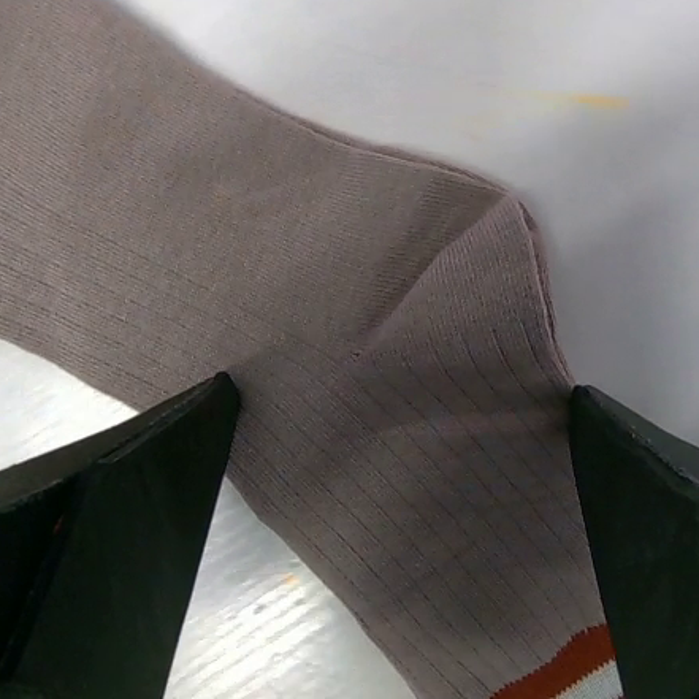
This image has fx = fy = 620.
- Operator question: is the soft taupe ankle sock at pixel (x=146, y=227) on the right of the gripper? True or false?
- False
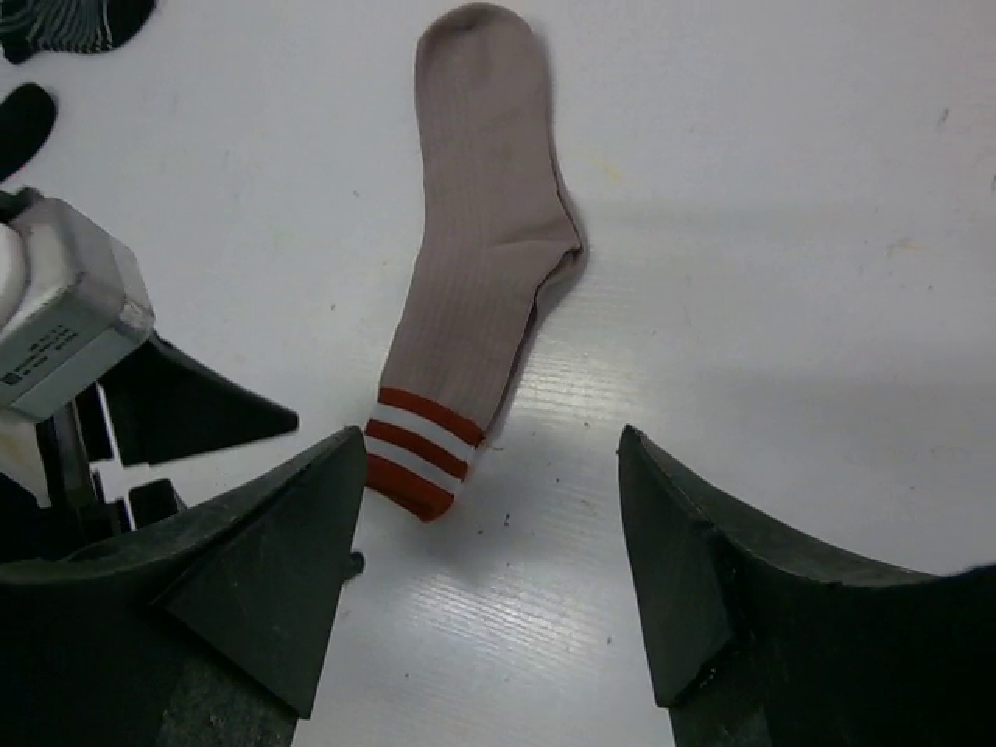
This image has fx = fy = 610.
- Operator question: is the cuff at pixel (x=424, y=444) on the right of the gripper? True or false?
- False
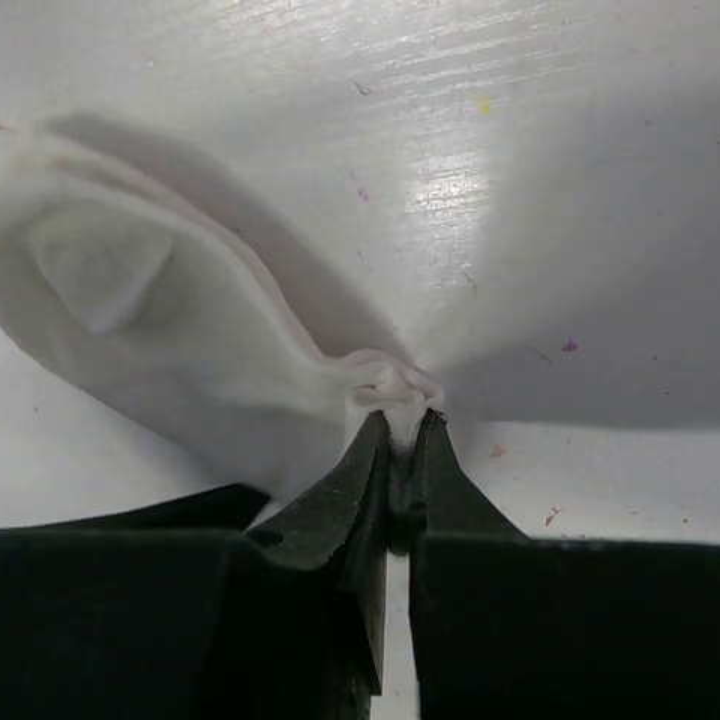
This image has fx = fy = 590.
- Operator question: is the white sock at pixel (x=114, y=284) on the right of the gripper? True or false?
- False
